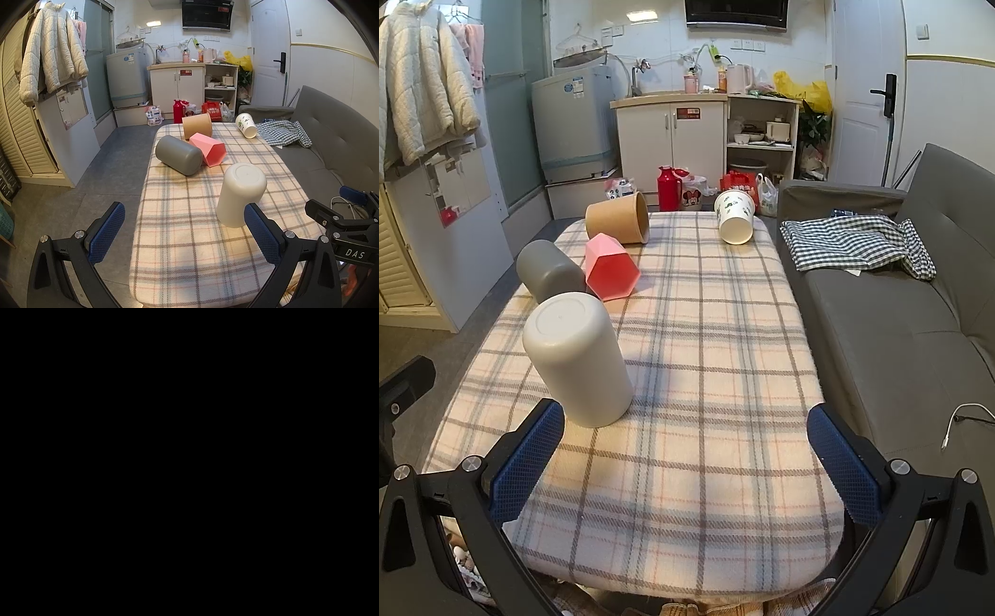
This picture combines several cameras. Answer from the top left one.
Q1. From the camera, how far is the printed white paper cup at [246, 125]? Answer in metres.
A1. about 0.464 metres

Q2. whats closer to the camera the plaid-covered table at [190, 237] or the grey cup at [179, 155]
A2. the plaid-covered table

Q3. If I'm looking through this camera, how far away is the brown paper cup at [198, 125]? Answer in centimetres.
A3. about 43.7 centimetres

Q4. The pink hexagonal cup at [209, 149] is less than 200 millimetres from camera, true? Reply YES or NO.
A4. NO

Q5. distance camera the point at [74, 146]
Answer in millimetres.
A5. about 1000 millimetres

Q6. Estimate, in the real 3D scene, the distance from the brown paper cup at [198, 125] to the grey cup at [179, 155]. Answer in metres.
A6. about 0.162 metres

